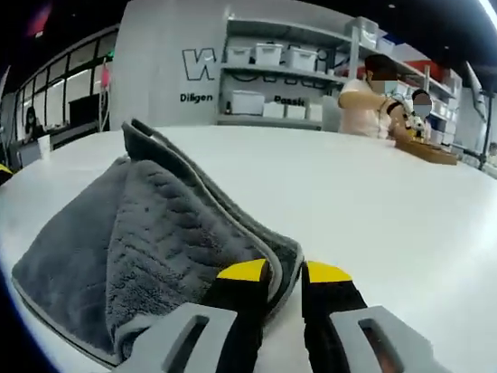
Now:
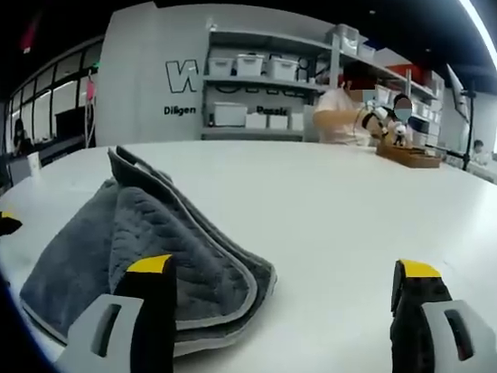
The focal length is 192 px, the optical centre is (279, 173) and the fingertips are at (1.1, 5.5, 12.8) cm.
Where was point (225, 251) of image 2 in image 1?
[246, 230]
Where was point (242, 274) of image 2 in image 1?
[265, 256]
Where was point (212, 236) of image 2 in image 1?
[232, 214]
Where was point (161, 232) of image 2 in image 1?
[175, 206]
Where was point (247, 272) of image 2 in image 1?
[270, 253]
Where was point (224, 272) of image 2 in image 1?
[244, 253]
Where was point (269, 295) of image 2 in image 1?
[295, 279]
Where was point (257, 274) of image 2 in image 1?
[281, 256]
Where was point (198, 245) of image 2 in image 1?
[216, 223]
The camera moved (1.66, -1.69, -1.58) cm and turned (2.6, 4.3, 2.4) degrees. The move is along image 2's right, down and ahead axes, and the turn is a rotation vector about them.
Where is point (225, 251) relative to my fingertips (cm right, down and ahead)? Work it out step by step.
Match in image 1: (246, 230)
Lens distortion: small
Corrected for the turn = (246, 230) rotated by (-2.6, -4.3, -2.4) degrees = (233, 242)
Disparity in y = 242 − 251 = -9 px, too small to triangulate
Estimated depth ≈ 18.8 cm
Right of the camera ≈ -5.8 cm
Down from the camera ≈ 8.3 cm
Offset = (right, down, depth) − fingertips = (-5.8, 8.3, 18.8) − (1.1, 5.5, 12.8) = (-6.9, 2.8, 6.0) cm
Between the fingers? no
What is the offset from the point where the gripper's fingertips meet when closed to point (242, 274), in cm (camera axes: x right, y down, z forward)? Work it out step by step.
Match in image 1: (265, 256)
Lens distortion: too large to triangulate
Estimated depth ≈ 16.0 cm
Right of the camera ≈ -3.5 cm
Down from the camera ≈ 9.5 cm
Offset = (right, down, depth) − fingertips = (-3.5, 9.5, 16.0) − (1.1, 5.5, 12.8) = (-4.6, 4.0, 3.2) cm
Between the fingers? no
